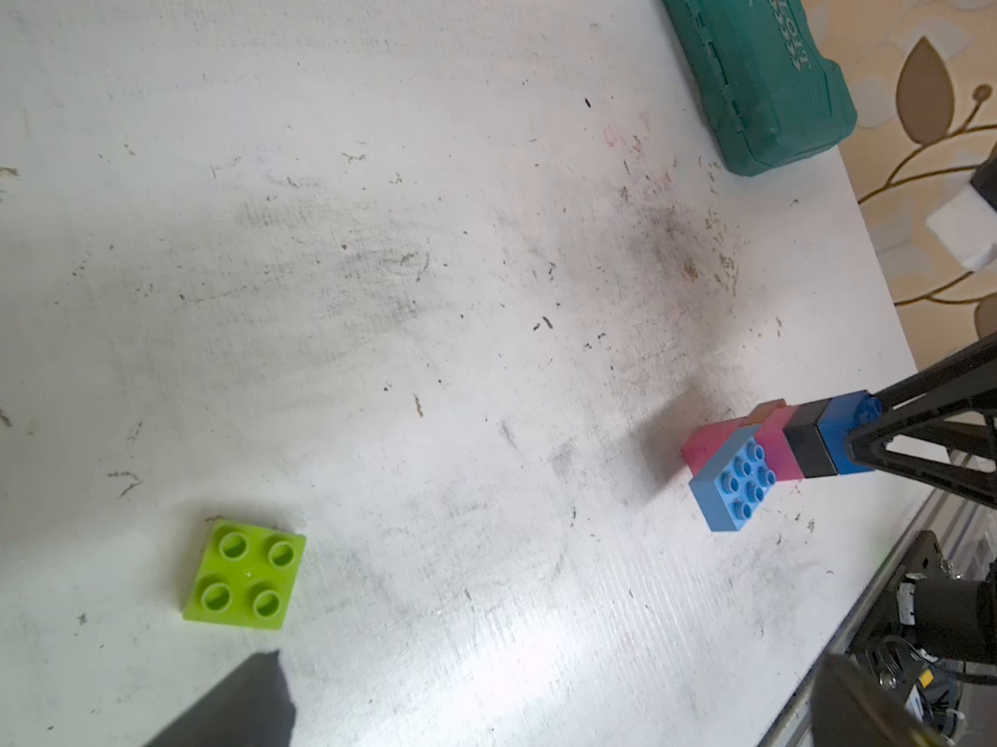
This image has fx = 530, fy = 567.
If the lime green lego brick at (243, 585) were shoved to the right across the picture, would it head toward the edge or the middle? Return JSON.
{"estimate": "the middle"}
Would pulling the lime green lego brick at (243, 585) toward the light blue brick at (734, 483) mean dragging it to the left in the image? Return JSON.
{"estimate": "no"}
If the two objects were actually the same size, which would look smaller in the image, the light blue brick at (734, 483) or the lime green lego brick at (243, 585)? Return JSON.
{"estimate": "the light blue brick"}
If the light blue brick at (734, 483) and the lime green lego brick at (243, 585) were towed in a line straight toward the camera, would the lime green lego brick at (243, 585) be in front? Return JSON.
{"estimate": "yes"}
